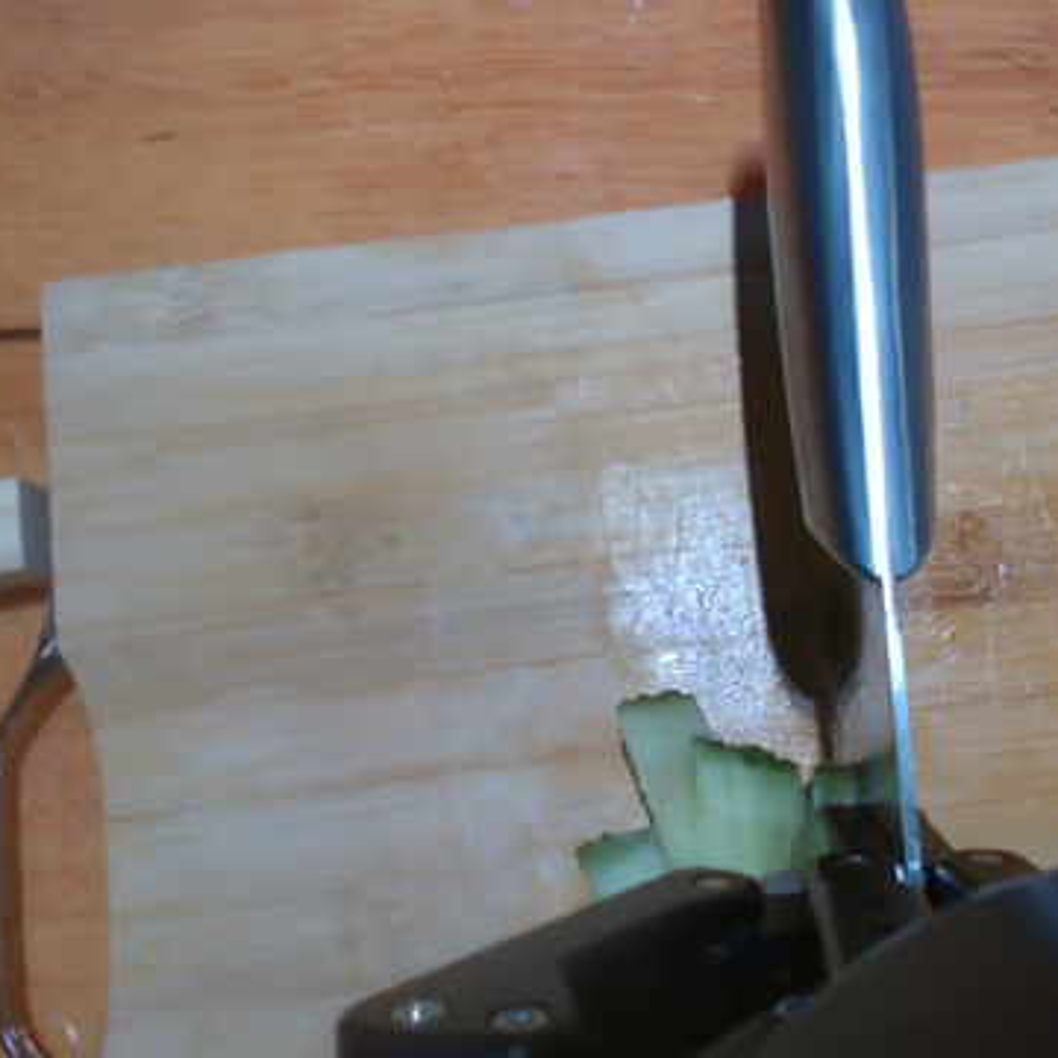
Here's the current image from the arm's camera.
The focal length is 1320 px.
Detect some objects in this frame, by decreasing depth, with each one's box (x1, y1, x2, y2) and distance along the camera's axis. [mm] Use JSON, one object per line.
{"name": "green cucumber slice", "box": [617, 694, 708, 867], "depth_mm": 258}
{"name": "green cucumber slice", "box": [576, 829, 670, 899], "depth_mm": 253}
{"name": "green cucumber slice", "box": [691, 741, 808, 876], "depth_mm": 246}

